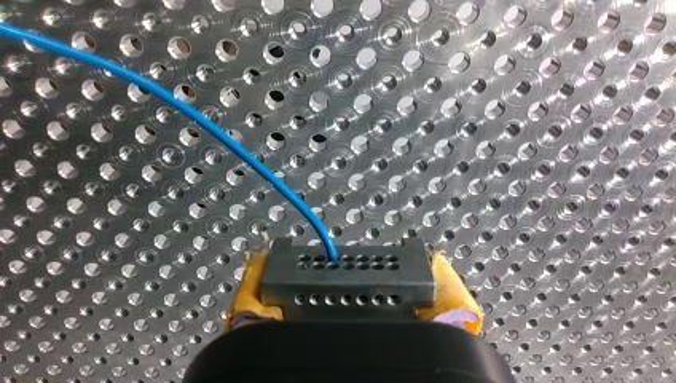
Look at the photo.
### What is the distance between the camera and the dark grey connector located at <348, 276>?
126 millimetres or so.

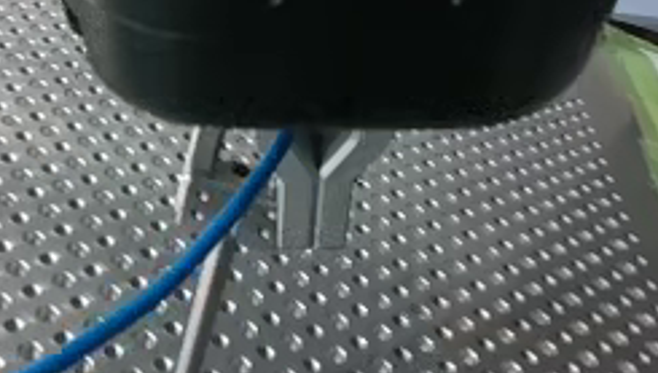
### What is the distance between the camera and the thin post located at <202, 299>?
250 millimetres or so.

